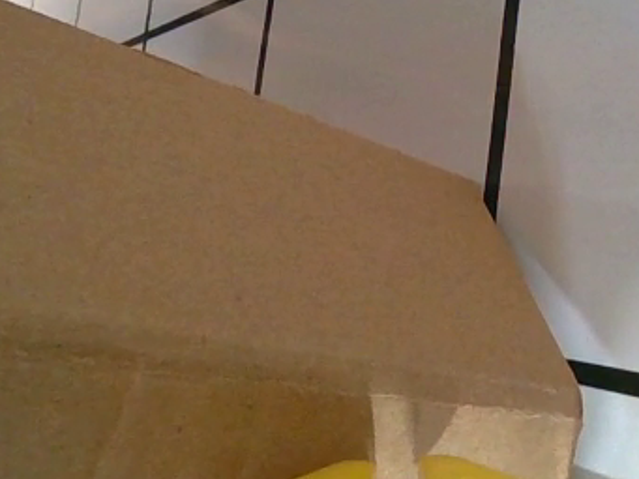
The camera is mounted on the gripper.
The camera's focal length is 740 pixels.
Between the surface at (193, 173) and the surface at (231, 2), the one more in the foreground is the surface at (193, 173).
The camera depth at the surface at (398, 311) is 10.3 centimeters.
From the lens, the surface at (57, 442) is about 7.5 centimeters away.
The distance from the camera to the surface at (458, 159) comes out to 15.6 centimeters.
